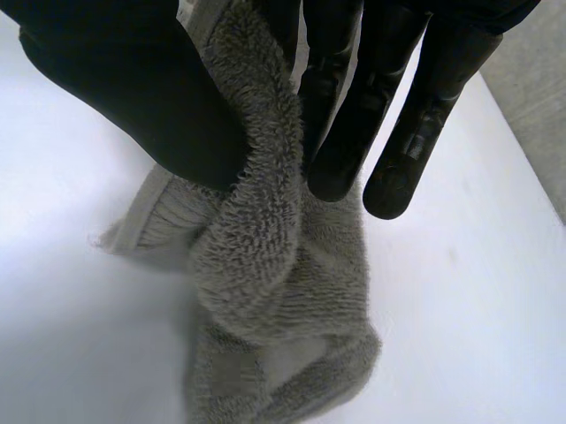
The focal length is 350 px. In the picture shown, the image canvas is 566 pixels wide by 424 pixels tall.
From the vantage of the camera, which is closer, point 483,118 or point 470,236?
point 470,236

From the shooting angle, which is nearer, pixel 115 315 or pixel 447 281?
pixel 115 315

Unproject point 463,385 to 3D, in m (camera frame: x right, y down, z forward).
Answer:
(0.179, 0.172, 0.336)

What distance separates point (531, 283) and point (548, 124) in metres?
0.29

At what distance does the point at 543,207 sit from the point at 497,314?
26.7cm

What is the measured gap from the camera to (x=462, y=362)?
343 mm

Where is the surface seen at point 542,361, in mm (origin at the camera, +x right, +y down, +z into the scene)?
(303, 176, 398)

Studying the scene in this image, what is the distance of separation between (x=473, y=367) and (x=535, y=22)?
57.0 cm

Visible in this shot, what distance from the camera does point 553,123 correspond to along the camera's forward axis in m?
0.57

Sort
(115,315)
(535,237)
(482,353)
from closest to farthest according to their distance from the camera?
(115,315) → (482,353) → (535,237)

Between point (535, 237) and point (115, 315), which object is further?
point (535, 237)

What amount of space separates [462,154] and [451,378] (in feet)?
0.97

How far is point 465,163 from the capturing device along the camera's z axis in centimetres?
47.3

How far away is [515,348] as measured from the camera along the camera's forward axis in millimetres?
384

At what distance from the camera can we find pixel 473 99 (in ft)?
1.93

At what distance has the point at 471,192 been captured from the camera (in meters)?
0.45

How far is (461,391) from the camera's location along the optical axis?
1.090 feet

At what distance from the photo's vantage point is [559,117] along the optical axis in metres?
0.56

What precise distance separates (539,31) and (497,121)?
15.4cm

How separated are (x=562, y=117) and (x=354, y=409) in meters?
0.57

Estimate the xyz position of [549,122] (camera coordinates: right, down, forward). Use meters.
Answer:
(0.445, -0.143, 0.569)

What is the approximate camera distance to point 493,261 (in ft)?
1.36

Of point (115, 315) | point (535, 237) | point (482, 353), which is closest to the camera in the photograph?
point (115, 315)
